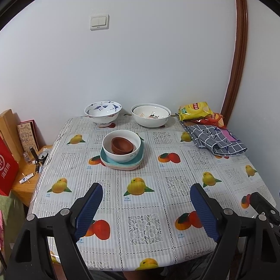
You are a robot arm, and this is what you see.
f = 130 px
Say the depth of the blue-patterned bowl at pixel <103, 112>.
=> 26.5 inches
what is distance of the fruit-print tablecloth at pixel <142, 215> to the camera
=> 11.6 inches
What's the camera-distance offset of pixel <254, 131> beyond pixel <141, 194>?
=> 7.4 inches
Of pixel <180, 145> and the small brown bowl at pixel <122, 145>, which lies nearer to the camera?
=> the small brown bowl at pixel <122, 145>
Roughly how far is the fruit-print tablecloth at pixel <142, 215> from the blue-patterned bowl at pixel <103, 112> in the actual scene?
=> 21.4 inches
